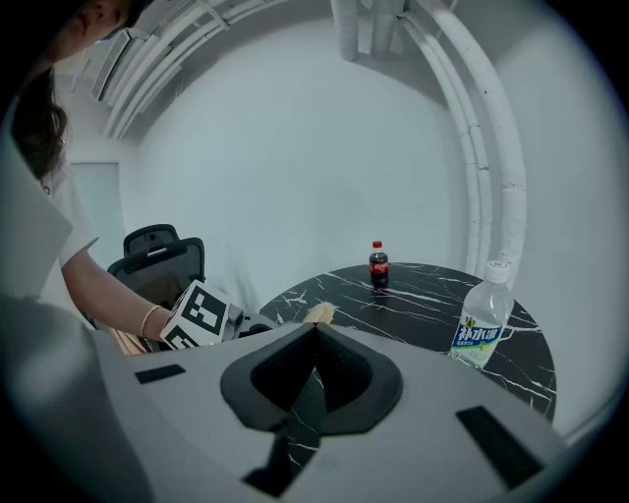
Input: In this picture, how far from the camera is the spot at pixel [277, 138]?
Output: It's 74.5 cm away.
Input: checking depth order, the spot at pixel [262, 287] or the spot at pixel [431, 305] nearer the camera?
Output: It looks like the spot at pixel [431, 305] is nearer.
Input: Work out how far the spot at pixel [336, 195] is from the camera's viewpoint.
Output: Approximately 79.0 cm.
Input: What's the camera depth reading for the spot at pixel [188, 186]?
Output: Roughly 95.2 cm from the viewpoint.
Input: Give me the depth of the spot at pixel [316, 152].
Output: 73.9 cm or so.
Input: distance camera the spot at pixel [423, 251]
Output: The camera is 76.4 cm from the spot at pixel [423, 251].
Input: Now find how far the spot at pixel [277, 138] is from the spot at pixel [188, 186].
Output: 87.1 cm or so.
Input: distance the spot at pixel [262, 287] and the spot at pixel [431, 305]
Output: Around 104.3 cm, point to point.
